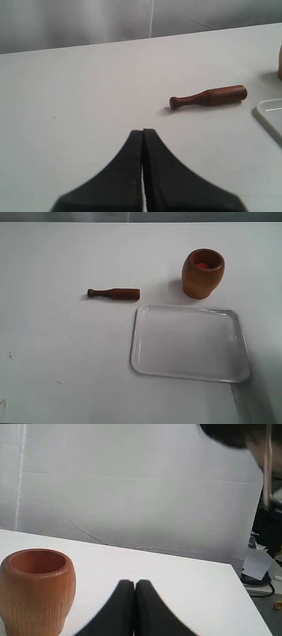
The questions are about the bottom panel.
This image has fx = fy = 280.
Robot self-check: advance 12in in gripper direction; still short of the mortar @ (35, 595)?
Nope.

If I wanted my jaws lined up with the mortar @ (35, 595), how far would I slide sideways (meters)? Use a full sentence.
The arm's lateral step to align the jaws with the mortar @ (35, 595) is 0.118m to the left.

